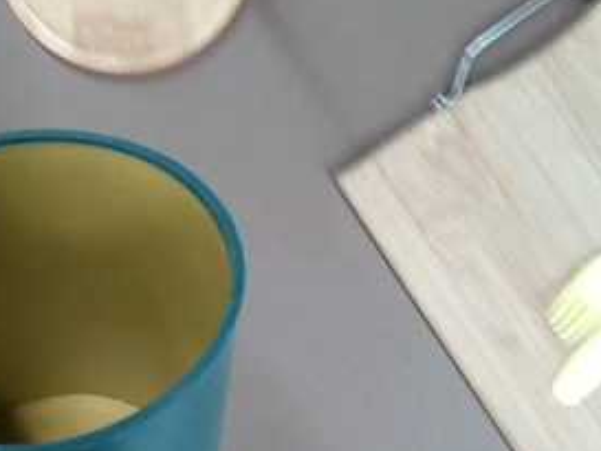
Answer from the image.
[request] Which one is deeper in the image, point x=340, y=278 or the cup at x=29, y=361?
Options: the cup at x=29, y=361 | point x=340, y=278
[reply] point x=340, y=278
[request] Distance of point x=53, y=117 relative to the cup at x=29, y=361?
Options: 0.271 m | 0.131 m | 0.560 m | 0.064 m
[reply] 0.271 m
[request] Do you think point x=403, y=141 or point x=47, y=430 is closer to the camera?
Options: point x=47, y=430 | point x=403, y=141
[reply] point x=47, y=430
